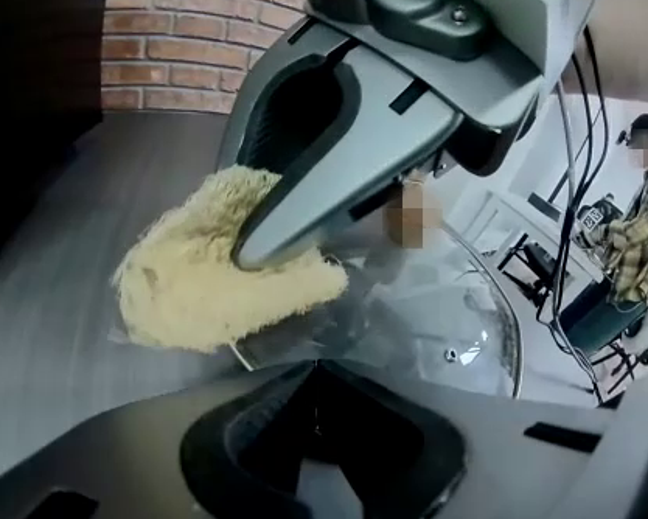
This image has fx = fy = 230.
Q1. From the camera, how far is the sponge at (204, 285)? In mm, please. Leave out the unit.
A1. 95

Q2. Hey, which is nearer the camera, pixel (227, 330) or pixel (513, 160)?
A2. pixel (227, 330)

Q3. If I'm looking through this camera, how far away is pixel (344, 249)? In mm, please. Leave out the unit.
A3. 225

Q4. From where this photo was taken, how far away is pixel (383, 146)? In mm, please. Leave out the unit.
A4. 85

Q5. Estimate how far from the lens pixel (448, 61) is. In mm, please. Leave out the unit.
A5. 68

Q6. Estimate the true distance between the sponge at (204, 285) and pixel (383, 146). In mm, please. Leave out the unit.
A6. 94

